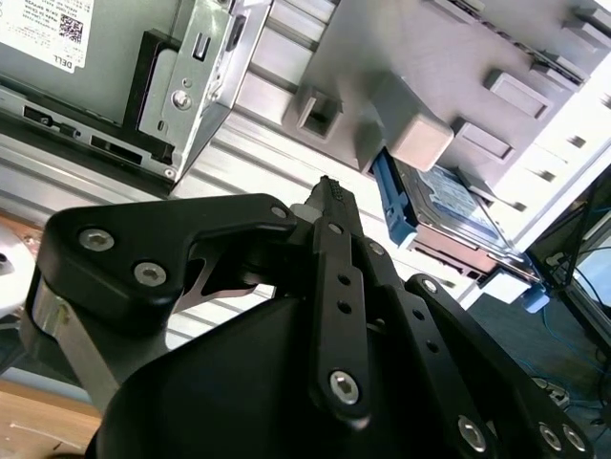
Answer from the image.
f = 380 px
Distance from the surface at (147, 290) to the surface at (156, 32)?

~5.8 in

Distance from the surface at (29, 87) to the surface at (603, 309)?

~67.4 in

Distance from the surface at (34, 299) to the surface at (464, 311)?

~4.3 in

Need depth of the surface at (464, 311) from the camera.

~4.4 in

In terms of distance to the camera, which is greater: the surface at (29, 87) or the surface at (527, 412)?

the surface at (29, 87)

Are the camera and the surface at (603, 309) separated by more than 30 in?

yes

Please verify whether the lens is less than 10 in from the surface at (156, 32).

yes

